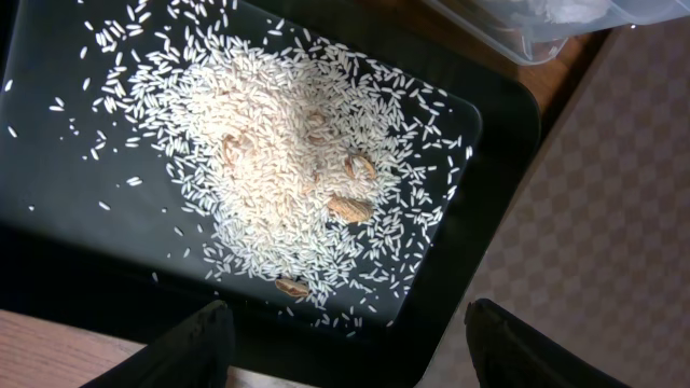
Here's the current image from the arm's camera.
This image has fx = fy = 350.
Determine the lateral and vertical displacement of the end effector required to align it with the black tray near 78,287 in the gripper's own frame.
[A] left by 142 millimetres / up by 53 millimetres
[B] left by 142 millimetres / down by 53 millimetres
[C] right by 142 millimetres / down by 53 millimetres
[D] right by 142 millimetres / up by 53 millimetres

B

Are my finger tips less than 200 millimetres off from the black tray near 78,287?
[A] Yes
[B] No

A

